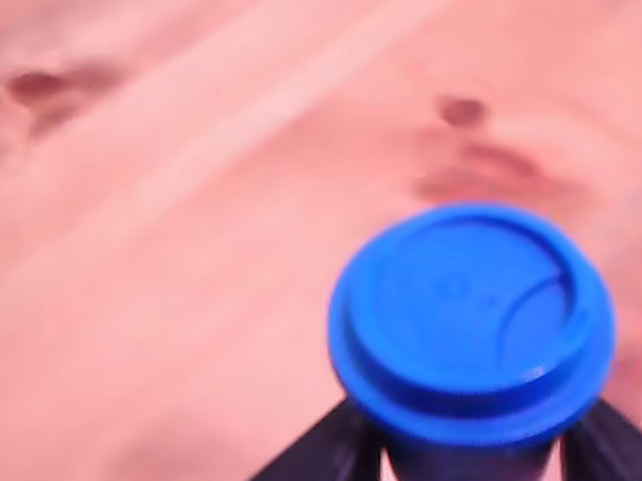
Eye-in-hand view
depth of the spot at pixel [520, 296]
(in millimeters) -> 101mm.
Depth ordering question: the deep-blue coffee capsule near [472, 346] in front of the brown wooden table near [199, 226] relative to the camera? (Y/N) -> Y.
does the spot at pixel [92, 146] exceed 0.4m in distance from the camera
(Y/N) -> N.
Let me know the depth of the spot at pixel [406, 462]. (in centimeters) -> 11.2cm.
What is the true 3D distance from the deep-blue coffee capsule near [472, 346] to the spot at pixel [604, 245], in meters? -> 0.148m.
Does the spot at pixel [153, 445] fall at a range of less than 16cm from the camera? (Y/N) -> N.
